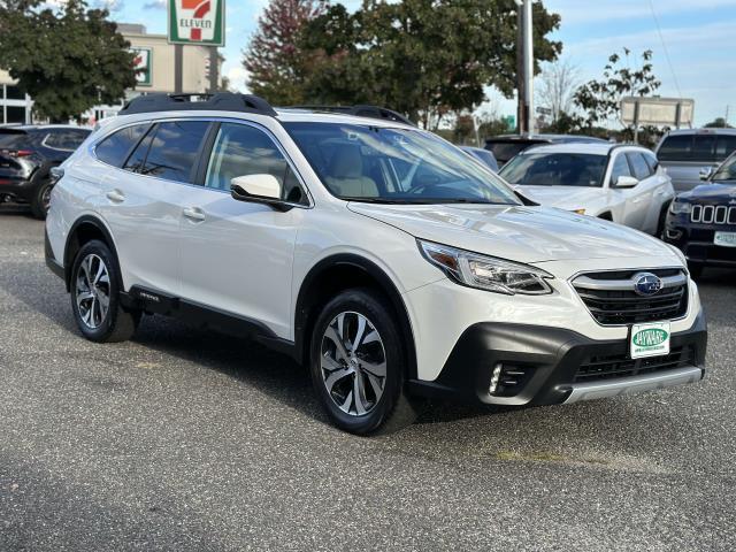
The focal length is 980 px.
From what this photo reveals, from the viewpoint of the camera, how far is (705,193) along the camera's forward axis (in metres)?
10.4

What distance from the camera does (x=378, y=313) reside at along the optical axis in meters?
4.70

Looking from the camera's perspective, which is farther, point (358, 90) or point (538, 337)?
point (358, 90)

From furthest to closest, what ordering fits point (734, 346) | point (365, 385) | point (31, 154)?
point (31, 154) → point (734, 346) → point (365, 385)

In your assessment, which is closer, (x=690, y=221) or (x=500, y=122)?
(x=690, y=221)

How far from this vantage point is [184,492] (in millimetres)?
4125

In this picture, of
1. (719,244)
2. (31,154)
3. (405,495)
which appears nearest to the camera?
(405,495)

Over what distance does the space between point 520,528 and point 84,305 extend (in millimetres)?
4329

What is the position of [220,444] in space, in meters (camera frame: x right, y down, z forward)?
(-0.72, 0.83, 4.79)

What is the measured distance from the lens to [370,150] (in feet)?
18.9

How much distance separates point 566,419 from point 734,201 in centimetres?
560

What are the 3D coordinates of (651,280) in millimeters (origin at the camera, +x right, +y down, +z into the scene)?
(1374, 20, 4730)

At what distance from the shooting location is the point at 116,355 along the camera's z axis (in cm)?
667

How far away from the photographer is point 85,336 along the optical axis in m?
7.09

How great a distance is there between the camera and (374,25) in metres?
30.8

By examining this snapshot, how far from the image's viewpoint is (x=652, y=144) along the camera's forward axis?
42.3m

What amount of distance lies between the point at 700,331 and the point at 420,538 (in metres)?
2.12

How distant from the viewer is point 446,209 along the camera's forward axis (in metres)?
5.19

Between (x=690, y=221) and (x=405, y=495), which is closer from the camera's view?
(x=405, y=495)

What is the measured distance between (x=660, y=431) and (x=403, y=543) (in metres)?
2.12

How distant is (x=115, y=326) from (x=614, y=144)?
26.5 feet

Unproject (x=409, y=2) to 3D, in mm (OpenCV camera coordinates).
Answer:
(1296, -8430, 30125)

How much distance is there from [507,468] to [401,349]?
74cm
